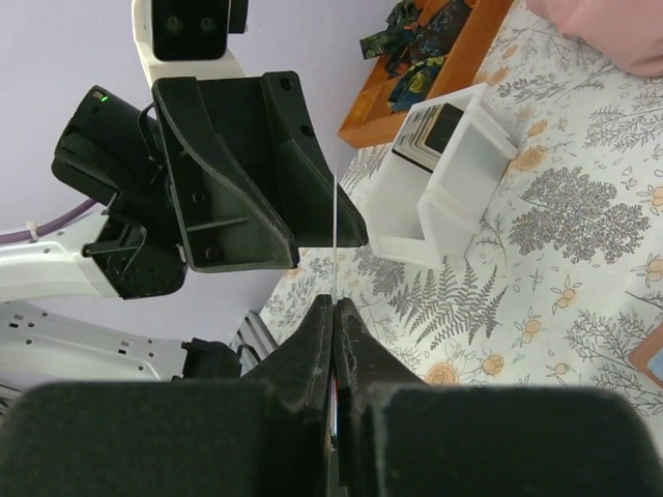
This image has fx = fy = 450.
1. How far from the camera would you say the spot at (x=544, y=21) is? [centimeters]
54.1
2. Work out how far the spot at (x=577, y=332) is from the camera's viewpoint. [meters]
0.316
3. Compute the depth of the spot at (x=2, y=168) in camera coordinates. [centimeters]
65.7
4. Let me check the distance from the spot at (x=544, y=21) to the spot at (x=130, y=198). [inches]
20.5
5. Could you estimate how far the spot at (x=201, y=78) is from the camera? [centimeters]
25.8
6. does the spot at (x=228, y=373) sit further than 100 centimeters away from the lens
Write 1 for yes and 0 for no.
0
